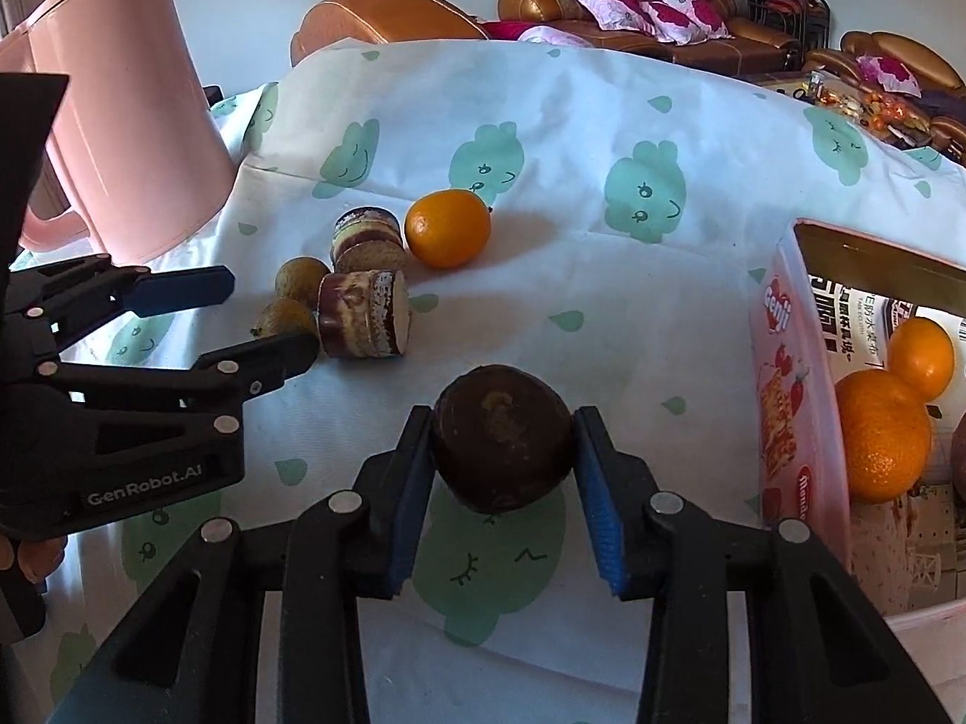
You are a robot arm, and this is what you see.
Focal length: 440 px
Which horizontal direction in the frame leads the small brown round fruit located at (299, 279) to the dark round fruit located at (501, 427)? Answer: Right.
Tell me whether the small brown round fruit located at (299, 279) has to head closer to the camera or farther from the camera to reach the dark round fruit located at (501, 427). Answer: Closer.
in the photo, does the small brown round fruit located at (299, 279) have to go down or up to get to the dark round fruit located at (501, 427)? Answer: Down.
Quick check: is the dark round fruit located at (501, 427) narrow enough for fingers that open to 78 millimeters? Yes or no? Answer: Yes.
